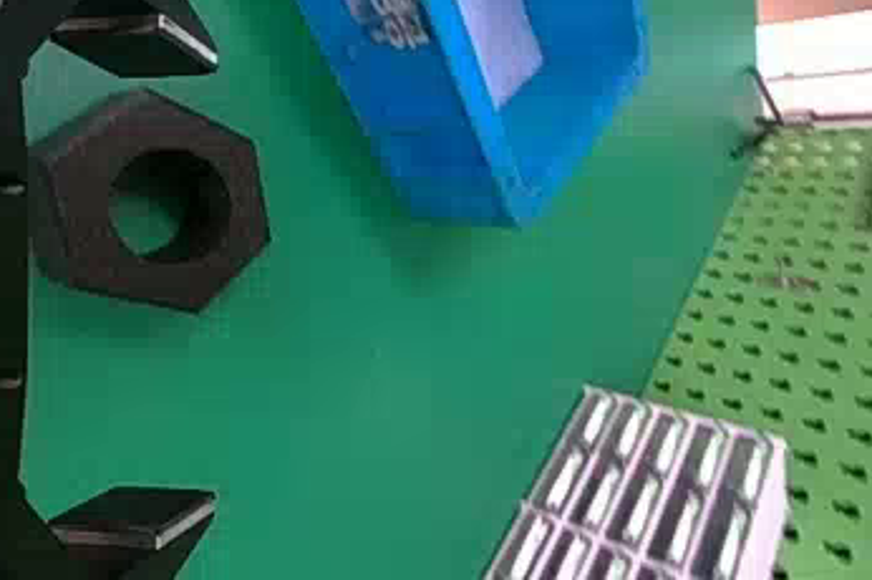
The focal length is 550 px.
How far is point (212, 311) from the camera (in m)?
0.304
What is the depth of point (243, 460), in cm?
32.9
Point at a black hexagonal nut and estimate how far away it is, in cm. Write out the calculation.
Position in the image: (144, 132)
Endpoints: (132, 298), (169, 102)
Size in pixels = √((169 - 132)² + (298 - 102)²) = 199 px
Real size ≈ 8.4 cm
Depth = focal length × real size / size in pixels = 550 × 8.4 / 199 = 23.2 cm
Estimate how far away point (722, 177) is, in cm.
98.4
